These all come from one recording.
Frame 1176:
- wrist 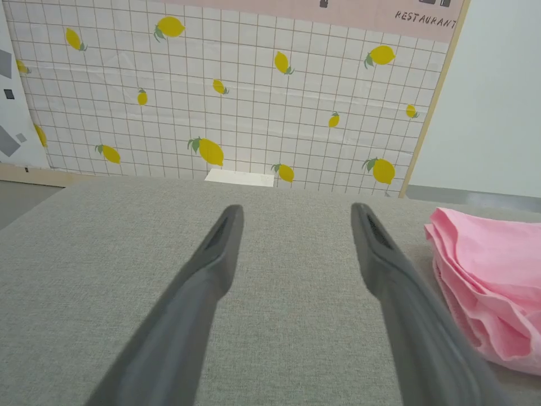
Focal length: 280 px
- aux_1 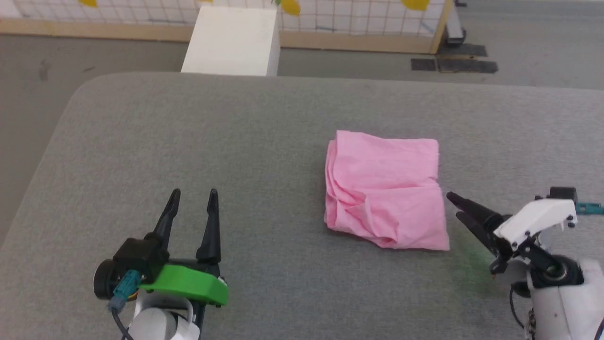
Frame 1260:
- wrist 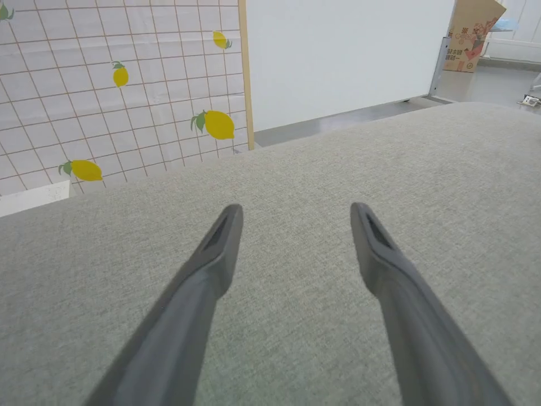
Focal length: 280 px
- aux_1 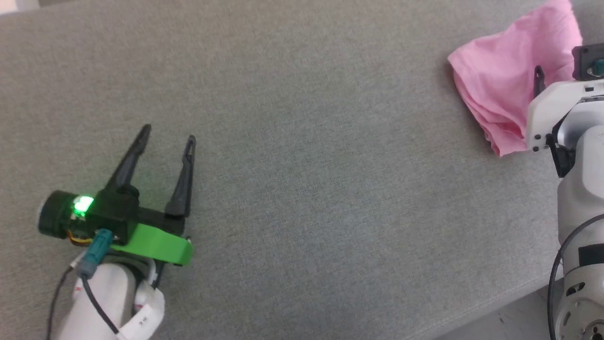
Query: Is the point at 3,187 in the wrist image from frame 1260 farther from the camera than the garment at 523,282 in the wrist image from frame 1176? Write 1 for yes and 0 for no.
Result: 1
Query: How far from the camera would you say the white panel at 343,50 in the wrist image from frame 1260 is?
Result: 103.0 cm.
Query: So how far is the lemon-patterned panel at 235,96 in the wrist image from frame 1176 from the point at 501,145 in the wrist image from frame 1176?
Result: 105.1 cm.
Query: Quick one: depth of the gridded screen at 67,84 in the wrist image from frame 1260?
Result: 56.8 cm.
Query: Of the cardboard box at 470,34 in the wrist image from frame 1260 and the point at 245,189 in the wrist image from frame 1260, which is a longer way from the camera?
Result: The cardboard box at 470,34 in the wrist image from frame 1260.
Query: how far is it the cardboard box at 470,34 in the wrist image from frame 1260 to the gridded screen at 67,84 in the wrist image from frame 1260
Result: 270.4 cm.
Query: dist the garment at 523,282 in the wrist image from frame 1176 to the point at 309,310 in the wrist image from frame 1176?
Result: 19.7 cm.
